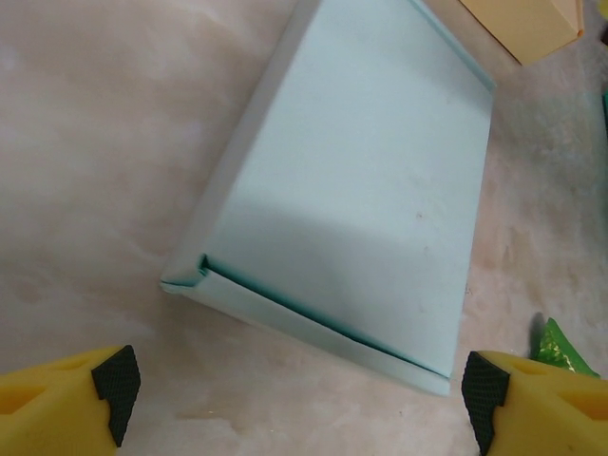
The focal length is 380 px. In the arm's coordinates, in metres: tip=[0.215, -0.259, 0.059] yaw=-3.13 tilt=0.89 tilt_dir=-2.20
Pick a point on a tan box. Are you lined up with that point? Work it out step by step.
Tan box: pixel (533, 28)
Where the gripper would land, going straight down: (222, 351)
Offset right in the image ≈ 0.230 m
Offset up in the image ≈ 0.226 m
Image right, in the arm's axes = (cos(yaw), sin(yaw)) = (cos(-3.13), sin(-3.13)) = (-1.000, -0.012)
Image up, in the arm's axes = (-sin(yaw), cos(yaw)) = (0.012, -1.000)
Move = offset right × image right + offset up × image up = 0.230 × (-1.000, -0.012) + 0.226 × (0.012, -1.000) = (-0.227, -0.229) m
Target = tip + move = (0.215, -0.259) + (-0.227, -0.229) = (-0.012, -0.488) m
Distance to move = √((-0.227)² + (-0.229)²) = 0.322 m
Lined up (within 0.02 m)? 0.322 ≥ 0.02, so no
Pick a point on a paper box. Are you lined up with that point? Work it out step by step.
Paper box: pixel (328, 237)
Where the gripper would land, going straight down: (222, 351)
Offset right in the image ≈ 0.013 m
Offset up in the image ≈ 0.036 m
Image right, in the arm's axes = (cos(yaw), sin(yaw)) = (cos(-3.13), sin(-3.13)) = (-1.000, -0.012)
Image up, in the arm's axes = (-sin(yaw), cos(yaw)) = (0.012, -1.000)
Move = offset right × image right + offset up × image up = 0.013 × (-1.000, -0.012) + 0.036 × (0.012, -1.000) = (-0.013, -0.036) m
Target = tip + move = (0.215, -0.259) + (-0.013, -0.036) = (0.202, -0.295) m
Distance to move = √((-0.013)² + (-0.036)²) = 0.038 m
Lined up (within 0.02 m)? 0.038 ≥ 0.02, so no
